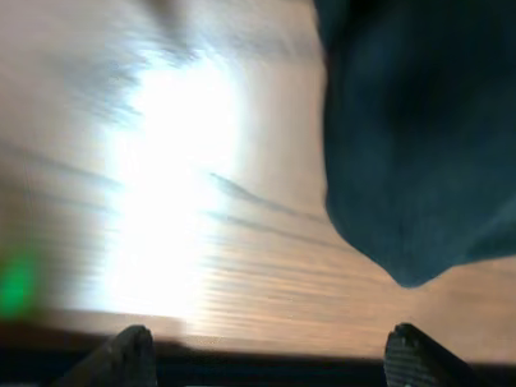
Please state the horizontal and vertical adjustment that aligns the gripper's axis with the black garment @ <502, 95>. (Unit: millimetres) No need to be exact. 79 right / 42 up
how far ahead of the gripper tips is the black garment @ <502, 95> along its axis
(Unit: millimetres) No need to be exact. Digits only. 70
